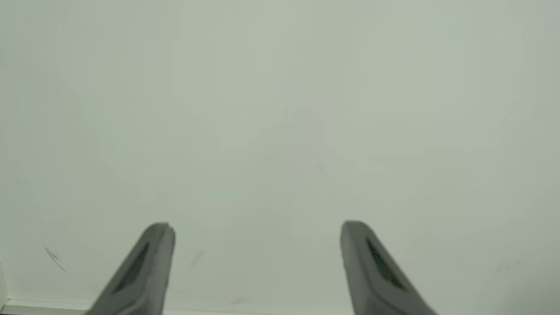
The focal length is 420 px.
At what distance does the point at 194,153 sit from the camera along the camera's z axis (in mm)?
659

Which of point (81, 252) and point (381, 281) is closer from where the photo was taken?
point (381, 281)

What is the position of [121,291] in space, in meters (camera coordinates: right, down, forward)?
(-0.032, 0.027, 0.079)

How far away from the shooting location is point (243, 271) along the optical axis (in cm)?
73.1

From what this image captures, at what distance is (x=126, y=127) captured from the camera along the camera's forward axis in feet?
2.102

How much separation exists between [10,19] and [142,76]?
0.202 meters

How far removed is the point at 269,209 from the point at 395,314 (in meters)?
0.623

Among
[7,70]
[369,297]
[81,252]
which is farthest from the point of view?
[81,252]

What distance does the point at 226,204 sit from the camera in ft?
2.260

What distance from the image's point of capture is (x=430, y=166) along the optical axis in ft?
2.253

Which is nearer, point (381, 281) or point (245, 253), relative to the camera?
point (381, 281)

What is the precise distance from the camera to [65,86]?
24.26 inches

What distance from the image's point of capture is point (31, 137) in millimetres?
636

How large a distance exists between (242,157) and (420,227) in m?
0.328

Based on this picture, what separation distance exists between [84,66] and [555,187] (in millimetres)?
773

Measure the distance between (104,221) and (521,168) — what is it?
0.696 m

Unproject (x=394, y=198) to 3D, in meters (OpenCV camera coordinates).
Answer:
(0.190, 0.069, 0.701)

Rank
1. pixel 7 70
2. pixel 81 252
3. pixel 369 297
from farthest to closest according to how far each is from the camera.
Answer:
pixel 81 252, pixel 7 70, pixel 369 297

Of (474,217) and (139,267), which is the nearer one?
(139,267)

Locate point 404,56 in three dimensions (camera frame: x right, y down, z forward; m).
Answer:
(0.179, -0.144, 0.631)

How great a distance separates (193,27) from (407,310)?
58.5 centimetres

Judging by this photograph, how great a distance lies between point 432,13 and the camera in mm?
614

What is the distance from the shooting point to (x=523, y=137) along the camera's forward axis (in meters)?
0.678
